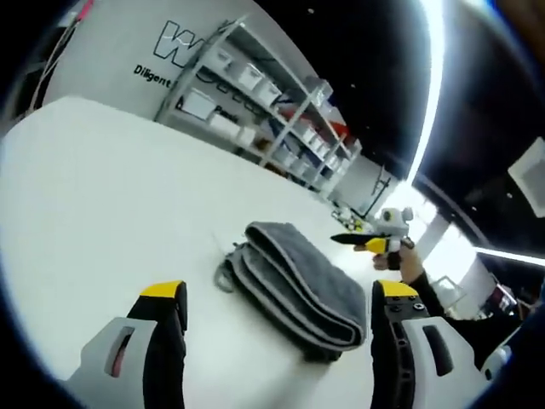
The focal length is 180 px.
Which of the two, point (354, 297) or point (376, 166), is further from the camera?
point (376, 166)

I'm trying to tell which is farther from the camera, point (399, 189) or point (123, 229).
point (399, 189)

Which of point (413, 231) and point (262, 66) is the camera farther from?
point (413, 231)

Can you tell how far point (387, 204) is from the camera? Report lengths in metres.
5.22 m

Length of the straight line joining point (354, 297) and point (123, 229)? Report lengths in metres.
0.29 m

